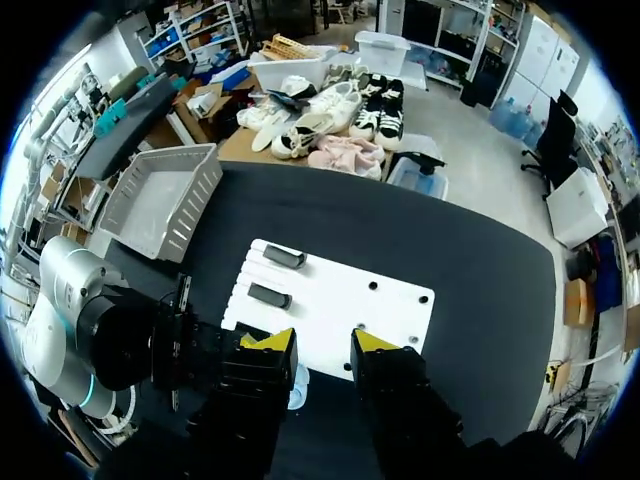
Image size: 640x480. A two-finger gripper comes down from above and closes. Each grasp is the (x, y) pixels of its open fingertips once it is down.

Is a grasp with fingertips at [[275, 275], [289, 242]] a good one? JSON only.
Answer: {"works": true}

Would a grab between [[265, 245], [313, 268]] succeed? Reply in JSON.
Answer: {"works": true}

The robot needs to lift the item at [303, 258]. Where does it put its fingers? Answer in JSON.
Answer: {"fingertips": [[282, 273], [291, 247]]}

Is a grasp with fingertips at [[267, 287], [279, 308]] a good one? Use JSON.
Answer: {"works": false, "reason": "too_narrow"}

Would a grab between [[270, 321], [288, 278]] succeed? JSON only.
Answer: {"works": true}

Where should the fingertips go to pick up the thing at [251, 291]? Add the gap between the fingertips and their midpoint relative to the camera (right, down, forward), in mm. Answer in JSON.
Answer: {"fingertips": [[268, 311], [278, 284]], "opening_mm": 43, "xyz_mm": [-74, 67, 292]}

